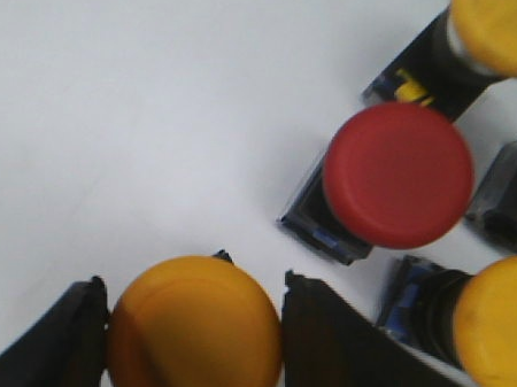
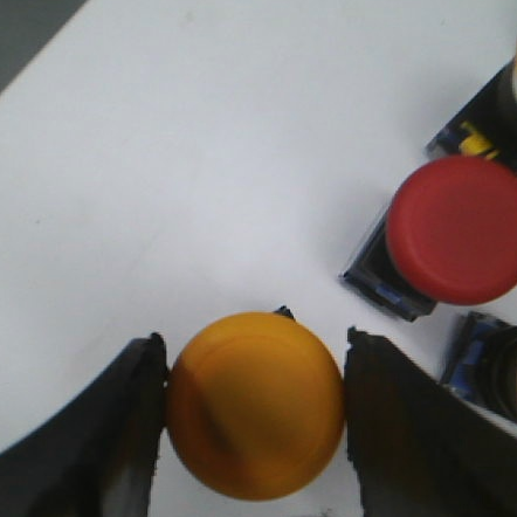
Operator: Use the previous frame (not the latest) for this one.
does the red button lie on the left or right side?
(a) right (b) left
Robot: a
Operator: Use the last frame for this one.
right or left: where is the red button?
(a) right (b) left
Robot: a
